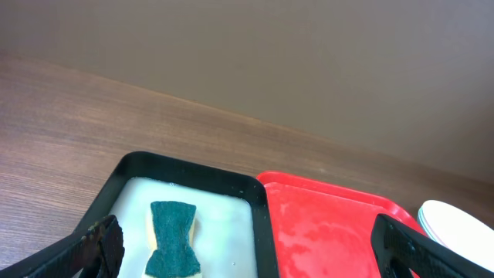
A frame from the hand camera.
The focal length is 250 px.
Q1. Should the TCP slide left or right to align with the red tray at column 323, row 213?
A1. Right.

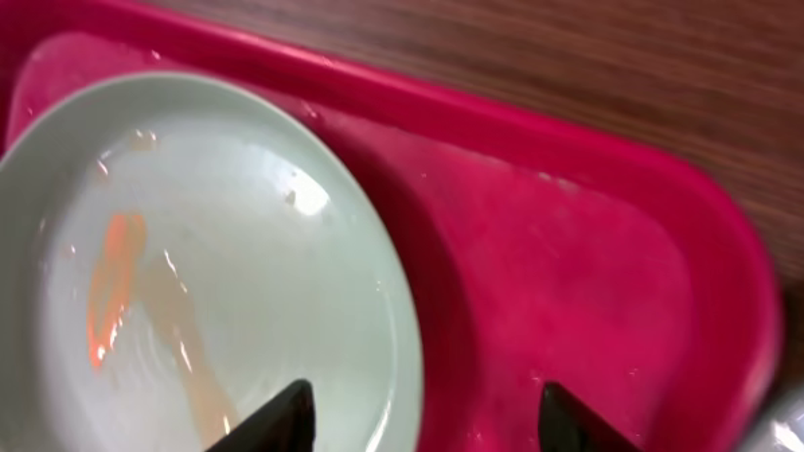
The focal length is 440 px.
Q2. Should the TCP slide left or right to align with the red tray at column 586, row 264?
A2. Right.

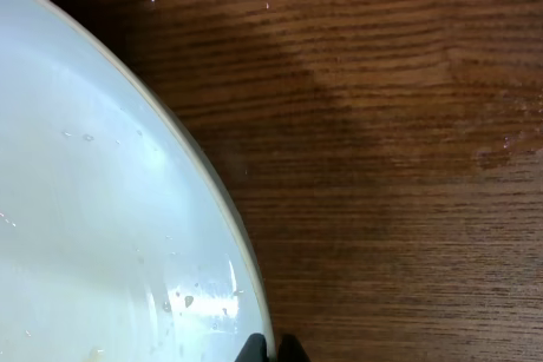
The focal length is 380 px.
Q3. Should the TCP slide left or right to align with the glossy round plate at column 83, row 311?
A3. Left.

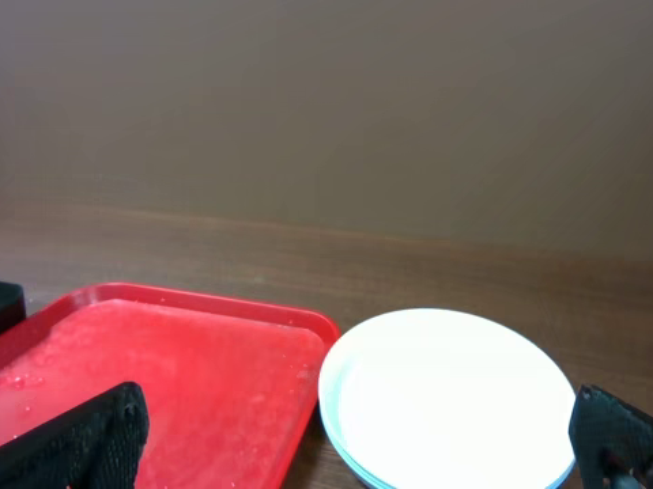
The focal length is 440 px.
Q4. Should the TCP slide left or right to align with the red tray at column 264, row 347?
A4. Left.

